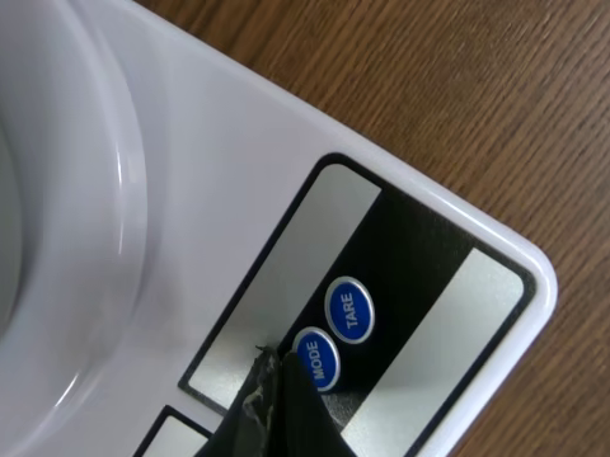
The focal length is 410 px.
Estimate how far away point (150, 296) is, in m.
0.099
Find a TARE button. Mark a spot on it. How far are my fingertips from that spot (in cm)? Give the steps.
Where the fingertips would meet: pixel (283, 375), depth ≈ 9.5 cm
TARE button: pixel (347, 300), depth ≈ 9.4 cm
Ahead = object depth - fingertip depth = 9.4 - 9.5 = -0.1 cm
Right of the fingertips ≈ 1.4 cm
Down from the fingertips ≈ -1.8 cm
Straight-line distance = √(ahead² + right² + down²) = √((-0.1)² + 1.4² + (-1.8)²) = 2.3 cm
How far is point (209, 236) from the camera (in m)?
0.097
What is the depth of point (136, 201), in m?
0.091
